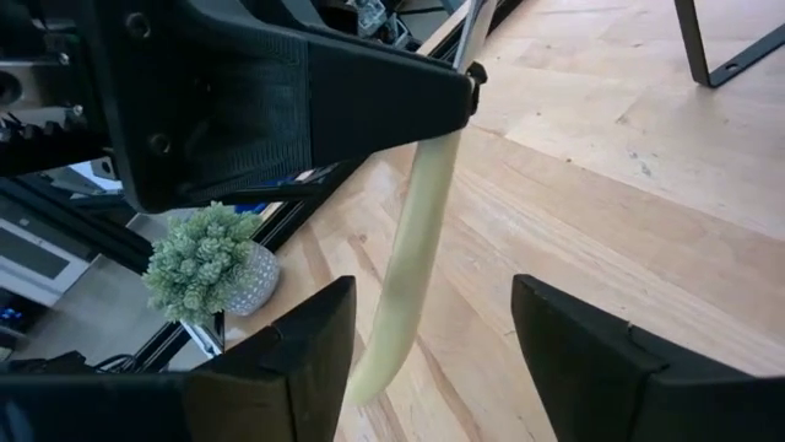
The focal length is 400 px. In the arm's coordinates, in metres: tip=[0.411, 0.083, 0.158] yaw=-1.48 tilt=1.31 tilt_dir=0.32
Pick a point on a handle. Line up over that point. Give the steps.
Handle: at (411, 257)
Going straight down, the gripper lands at: (432, 291)
Offset right in the picture ≈ 0.001 m
Offset up in the picture ≈ 0.005 m
Picture right, in the arm's axes = (cos(yaw), sin(yaw)) = (cos(-1.48), sin(-1.48)) = (0.091, -0.996)
Picture up, in the arm's axes = (-sin(yaw), cos(yaw)) = (0.996, 0.091)
Move = offset right × picture right + offset up × picture up = 0.001 × (0.091, -0.996) + 0.005 × (0.996, 0.091) = (0.005, -0.001) m
Goal = tip + move = (0.411, 0.083) + (0.005, -0.001) = (0.416, 0.082) m
Distance to move = √(0.005² + (-0.001)²) = 0.005 m
Already lined up (within 0.02 m)? 0.005 < 0.02, so yes
